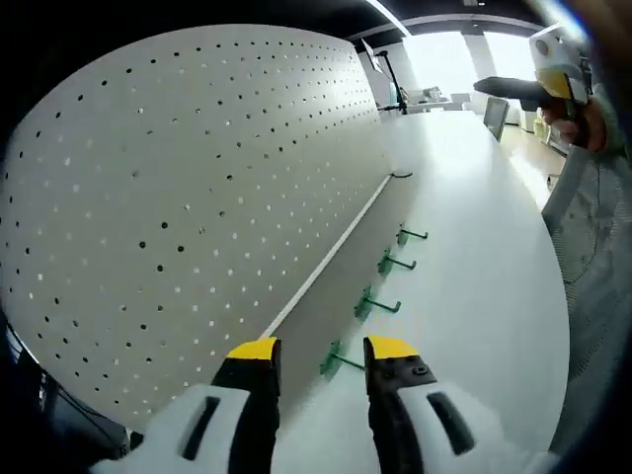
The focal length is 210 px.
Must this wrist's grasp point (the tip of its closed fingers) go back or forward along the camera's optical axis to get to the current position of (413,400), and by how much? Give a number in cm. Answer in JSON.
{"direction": "back", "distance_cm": 7.6}

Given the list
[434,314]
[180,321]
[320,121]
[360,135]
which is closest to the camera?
[180,321]

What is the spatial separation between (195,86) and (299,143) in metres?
0.151

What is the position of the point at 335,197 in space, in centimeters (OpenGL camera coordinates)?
(2.4, 6.9, -31.9)

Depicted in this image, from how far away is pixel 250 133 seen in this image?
19.0 cm

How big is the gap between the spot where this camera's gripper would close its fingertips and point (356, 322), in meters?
0.109

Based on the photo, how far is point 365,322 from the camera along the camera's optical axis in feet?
0.695

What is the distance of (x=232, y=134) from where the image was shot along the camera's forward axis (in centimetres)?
17.5

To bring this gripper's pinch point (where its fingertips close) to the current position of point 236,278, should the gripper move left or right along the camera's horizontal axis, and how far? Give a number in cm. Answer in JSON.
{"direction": "left", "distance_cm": 8.3}

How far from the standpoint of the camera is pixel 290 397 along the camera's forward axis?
0.538 ft

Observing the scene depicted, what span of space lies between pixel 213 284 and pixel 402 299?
200 millimetres

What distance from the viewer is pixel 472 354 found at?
0.433ft

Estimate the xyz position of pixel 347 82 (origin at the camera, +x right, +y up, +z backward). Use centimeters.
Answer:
(5.2, 30.6, -31.6)

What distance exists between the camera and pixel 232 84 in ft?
0.521

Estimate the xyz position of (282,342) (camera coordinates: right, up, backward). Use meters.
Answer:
(-0.044, -0.119, -0.224)

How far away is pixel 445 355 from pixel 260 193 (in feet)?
0.810

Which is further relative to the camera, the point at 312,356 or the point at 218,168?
the point at 312,356

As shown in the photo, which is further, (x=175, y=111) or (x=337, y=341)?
(x=337, y=341)

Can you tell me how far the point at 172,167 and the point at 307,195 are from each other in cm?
17.2

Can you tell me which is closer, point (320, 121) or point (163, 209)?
point (163, 209)

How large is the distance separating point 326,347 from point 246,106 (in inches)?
10.68

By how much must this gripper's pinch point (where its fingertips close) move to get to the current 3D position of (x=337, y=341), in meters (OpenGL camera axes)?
(0.021, -0.055, -0.079)

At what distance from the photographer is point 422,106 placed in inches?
106.14

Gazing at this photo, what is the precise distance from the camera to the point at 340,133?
1.031 ft

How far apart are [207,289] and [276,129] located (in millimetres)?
189

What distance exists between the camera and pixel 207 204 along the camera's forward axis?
0.168m

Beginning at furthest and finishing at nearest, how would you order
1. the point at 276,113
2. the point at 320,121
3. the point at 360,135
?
1. the point at 360,135
2. the point at 320,121
3. the point at 276,113
